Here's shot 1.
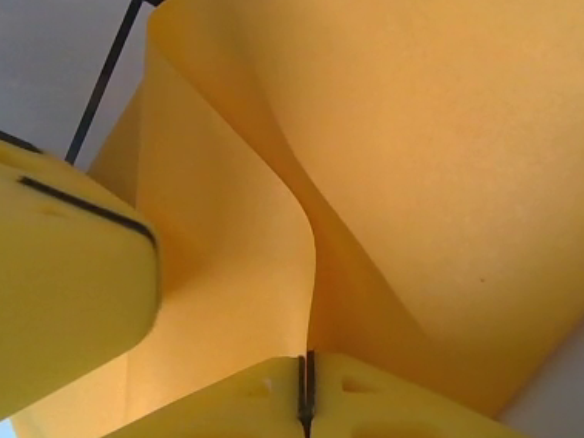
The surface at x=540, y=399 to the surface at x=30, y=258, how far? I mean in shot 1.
It comes to 6.8 centimetres.
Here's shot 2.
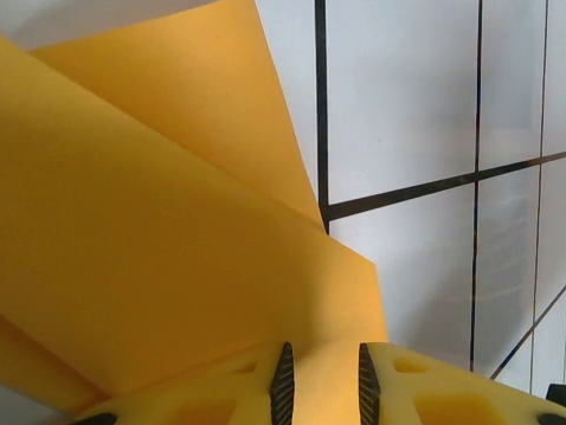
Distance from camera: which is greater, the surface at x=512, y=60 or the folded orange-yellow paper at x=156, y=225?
It would be the surface at x=512, y=60.
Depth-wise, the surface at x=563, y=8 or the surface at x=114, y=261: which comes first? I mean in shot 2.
That's the surface at x=114, y=261.
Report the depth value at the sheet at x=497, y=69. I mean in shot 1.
8.6 centimetres.
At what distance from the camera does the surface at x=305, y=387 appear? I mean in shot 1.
8.0 centimetres or so.
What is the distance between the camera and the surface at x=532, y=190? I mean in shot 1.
8.3 centimetres.
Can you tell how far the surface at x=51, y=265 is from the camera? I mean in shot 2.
Roughly 6.5 centimetres from the viewpoint.
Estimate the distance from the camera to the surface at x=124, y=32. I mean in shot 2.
About 7.0 centimetres.
